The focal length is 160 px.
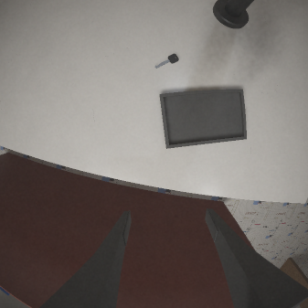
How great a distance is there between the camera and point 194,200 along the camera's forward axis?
1014mm

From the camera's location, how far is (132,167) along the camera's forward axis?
1.129 feet

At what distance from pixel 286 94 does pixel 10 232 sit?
1.020m

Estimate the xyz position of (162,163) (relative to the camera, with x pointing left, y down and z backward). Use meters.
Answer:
(-0.018, 0.020, -0.339)

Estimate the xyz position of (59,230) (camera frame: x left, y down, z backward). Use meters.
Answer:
(0.388, 0.311, -0.512)

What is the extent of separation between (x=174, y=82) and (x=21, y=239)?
2.356 ft

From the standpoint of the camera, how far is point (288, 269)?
115.3 centimetres

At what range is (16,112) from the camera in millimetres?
323

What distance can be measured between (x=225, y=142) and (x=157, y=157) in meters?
0.153

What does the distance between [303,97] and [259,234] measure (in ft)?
4.557

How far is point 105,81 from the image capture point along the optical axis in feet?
0.993

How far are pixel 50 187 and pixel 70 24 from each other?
2.749 ft

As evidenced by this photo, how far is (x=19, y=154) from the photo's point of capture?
103.9 centimetres

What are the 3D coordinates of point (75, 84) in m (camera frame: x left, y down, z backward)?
(0.179, -0.156, -0.305)

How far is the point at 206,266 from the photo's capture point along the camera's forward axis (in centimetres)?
47.9

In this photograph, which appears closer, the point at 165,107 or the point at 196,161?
the point at 165,107

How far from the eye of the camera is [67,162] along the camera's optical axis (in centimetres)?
34.8

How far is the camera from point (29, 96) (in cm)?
31.2

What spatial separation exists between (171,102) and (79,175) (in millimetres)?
952
